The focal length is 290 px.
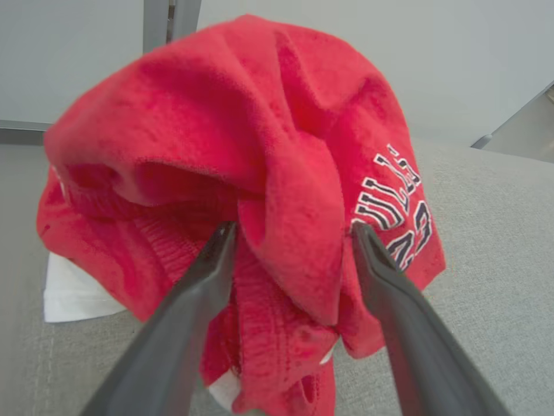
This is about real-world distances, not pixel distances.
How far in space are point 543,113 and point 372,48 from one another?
11.131 feet

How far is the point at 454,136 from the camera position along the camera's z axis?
0.877m

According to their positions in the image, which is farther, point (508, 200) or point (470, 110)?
point (470, 110)

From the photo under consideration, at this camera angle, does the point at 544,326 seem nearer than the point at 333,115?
No

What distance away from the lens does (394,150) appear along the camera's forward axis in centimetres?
12.5

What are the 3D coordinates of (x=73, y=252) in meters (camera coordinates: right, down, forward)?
(-0.089, 0.019, 0.125)

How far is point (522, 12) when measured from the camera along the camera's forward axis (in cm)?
55.3

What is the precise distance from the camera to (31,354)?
0.164 m

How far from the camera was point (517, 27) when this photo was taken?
0.582 meters

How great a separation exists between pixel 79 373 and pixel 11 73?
1.700 feet

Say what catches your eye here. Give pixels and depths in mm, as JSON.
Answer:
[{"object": "grey seat", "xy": [523, 277], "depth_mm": 296}]

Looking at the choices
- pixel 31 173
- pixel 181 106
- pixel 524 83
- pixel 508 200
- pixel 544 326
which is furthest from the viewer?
pixel 524 83

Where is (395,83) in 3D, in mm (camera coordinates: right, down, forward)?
(270, -283, 640)

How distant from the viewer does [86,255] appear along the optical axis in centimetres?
12.4

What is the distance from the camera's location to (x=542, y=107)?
9.210ft

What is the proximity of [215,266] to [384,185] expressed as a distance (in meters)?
0.075

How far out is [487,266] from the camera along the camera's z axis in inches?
11.17
